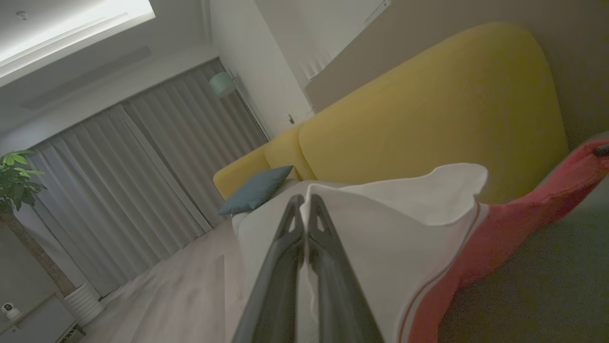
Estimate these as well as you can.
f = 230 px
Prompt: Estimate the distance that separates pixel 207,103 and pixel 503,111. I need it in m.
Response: 3.51 metres

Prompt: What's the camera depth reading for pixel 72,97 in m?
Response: 2.77 metres

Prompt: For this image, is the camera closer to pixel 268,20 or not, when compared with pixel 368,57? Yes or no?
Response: No

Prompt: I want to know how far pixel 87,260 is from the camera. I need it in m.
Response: 2.91 metres

